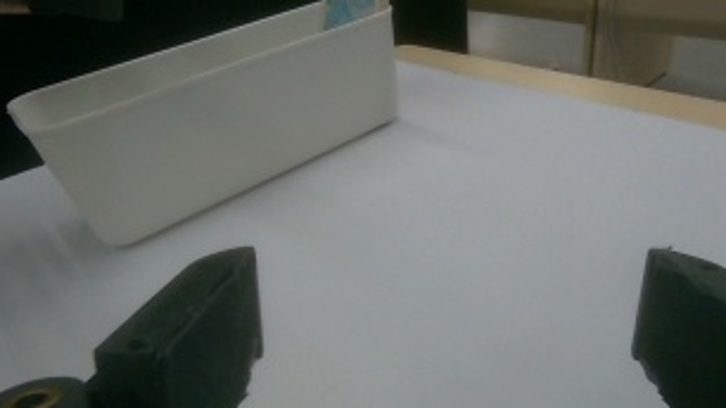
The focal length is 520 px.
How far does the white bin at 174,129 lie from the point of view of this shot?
About 13.2 in.
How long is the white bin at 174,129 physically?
About 10.0 in.
